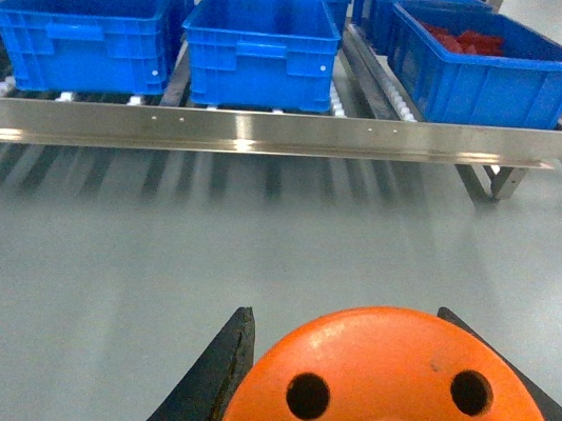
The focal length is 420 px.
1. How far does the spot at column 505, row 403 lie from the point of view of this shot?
Estimated at 6.5 cm.
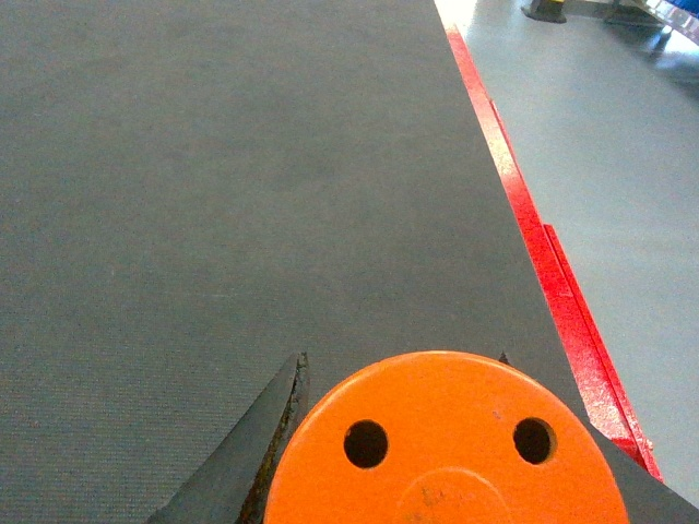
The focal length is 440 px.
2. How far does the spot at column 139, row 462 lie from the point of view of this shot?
Estimated at 24.3 cm.
